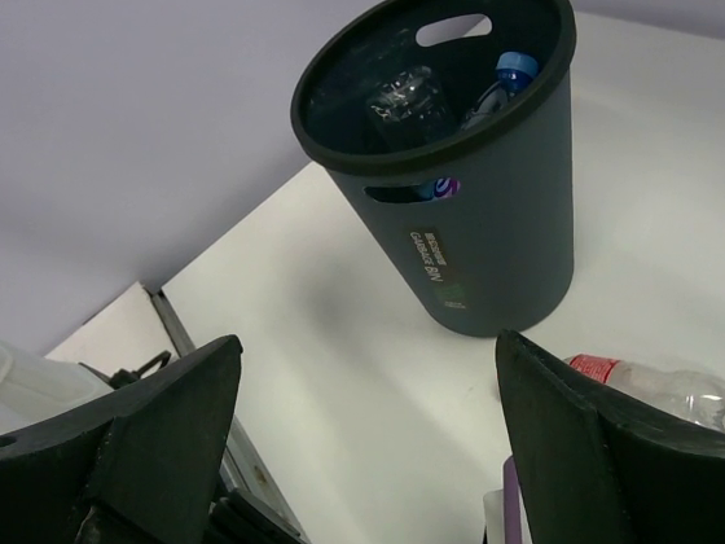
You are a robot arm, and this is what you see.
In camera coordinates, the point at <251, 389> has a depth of 55.0 centimetres.
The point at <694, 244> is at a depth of 44.5 centimetres.
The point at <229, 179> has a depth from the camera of 74.3 centimetres.
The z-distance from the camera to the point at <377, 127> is 41.7 centimetres.
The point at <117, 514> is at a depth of 8.2 centimetres.
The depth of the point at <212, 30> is 62.7 centimetres.
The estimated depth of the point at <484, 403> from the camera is 43.9 centimetres.
